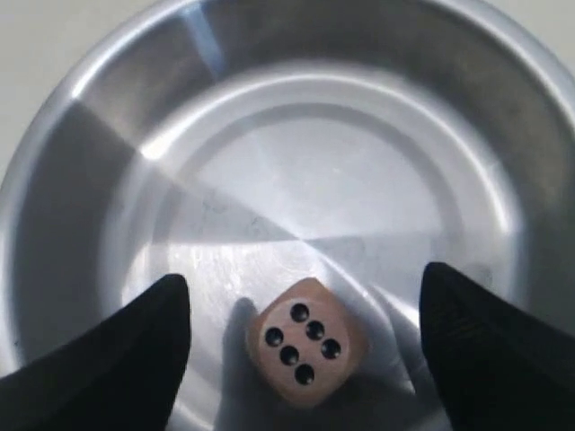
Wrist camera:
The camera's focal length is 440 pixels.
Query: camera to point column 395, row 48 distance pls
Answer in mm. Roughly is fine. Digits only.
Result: 163
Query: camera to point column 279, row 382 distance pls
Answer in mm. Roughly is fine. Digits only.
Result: 124
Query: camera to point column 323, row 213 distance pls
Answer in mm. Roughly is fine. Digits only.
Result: 169
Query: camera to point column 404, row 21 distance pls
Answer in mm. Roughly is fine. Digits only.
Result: 151
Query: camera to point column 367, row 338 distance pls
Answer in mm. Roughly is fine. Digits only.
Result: 139
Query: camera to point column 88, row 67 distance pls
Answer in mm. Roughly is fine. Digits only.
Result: 149
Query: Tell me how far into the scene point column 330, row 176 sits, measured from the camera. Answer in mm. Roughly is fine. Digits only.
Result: 173
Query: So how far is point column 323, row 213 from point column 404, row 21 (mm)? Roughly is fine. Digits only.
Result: 73
